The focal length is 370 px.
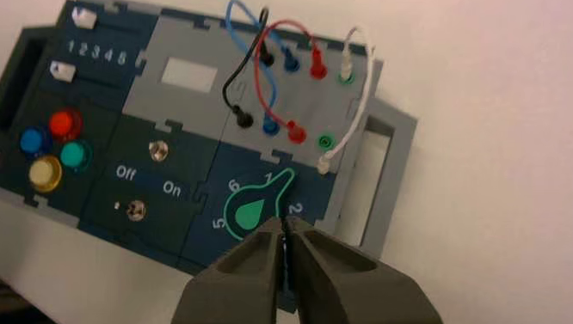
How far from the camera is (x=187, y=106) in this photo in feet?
1.027

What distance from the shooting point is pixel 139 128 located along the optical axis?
314mm

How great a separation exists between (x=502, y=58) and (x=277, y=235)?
1.177 ft

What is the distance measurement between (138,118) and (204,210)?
10.5cm

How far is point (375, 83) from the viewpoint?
0.296 m

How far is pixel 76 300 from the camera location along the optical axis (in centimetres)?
38.0

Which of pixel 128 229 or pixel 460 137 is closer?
pixel 128 229

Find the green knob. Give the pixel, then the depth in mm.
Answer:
(255, 210), 265 mm

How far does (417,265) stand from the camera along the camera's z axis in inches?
13.55

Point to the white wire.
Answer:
(360,101)

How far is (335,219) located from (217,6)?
30.1 centimetres

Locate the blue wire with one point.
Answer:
(274, 89)

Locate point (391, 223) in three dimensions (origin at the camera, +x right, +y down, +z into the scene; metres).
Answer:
(0.100, 0.059, 0.355)

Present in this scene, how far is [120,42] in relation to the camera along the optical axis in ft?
1.099

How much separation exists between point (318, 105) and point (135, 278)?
10.39 inches

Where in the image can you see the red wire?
[256, 69]

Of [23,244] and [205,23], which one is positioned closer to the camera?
[205,23]

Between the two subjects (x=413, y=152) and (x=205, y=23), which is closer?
(x=205, y=23)

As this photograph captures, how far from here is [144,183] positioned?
303mm

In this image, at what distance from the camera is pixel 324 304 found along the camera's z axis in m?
0.084

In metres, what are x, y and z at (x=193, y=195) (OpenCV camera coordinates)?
(-0.077, 0.028, 0.295)
